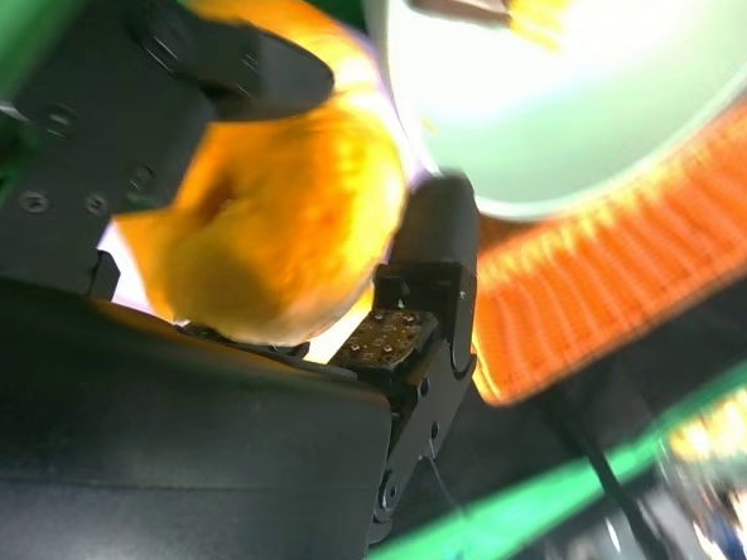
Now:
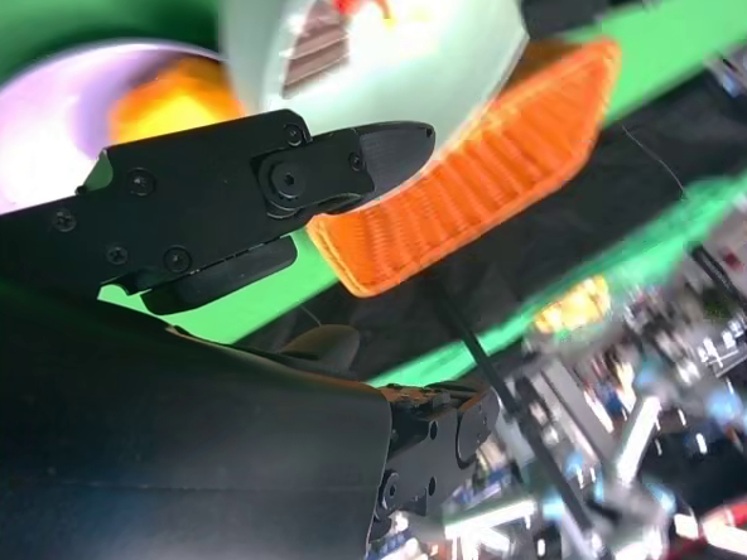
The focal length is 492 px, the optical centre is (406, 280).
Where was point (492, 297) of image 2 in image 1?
[619, 406]
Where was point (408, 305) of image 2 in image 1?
[517, 413]
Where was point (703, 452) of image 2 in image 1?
out of view
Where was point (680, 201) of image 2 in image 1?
out of view
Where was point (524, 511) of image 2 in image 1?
out of view
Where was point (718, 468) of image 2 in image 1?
out of view
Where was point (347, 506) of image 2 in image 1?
on the gripper
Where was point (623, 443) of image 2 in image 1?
out of view
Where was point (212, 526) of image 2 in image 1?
on the gripper
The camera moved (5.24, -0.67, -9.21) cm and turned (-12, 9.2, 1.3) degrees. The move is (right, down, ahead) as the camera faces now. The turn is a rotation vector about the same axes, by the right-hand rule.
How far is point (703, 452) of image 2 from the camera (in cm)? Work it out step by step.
Same point in image 1: out of view, so can't triangulate
Depth ~ 505.7 cm
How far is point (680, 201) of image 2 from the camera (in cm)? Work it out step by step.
Same point in image 1: out of view, so can't triangulate
Depth ~ 98.8 cm
